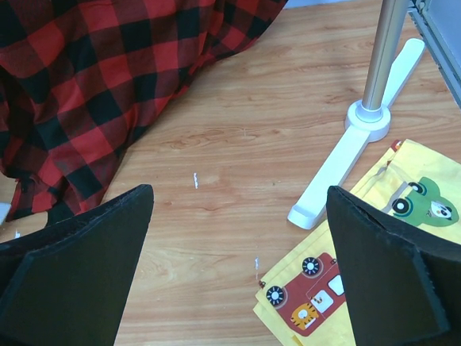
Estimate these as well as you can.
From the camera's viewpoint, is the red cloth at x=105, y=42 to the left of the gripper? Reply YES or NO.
YES.
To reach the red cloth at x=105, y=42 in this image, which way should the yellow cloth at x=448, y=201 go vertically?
Up.
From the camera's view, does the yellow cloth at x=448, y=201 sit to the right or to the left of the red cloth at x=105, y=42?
Right.
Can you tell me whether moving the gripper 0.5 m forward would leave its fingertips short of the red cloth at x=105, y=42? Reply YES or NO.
NO.
